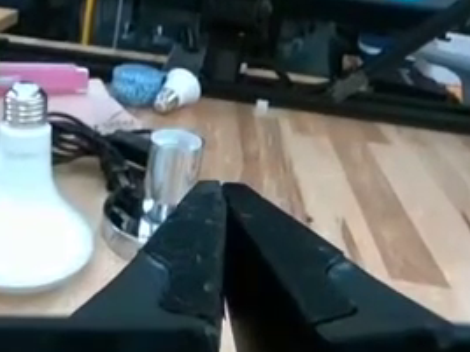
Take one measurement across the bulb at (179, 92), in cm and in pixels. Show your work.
Actual span ≈ 5.4 cm
Opposite edges: (171, 110), (189, 72)
Apparent span = √((189 − 171)² + (110 − 72)²) = 42 px
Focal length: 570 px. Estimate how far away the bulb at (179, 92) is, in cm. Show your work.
Distance from the camera = focal length × actual span ÷ apparent span = 570 × 5.4 ÷ 42 = 73.3 cm
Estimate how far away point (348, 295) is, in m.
0.06
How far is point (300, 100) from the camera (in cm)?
73.3
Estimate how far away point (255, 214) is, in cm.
8.8
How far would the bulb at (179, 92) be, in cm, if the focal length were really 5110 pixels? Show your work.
Distance from the camera = focal length × actual span ÷ apparent span = 5110 × 5.4 ÷ 42 = 657.0 cm
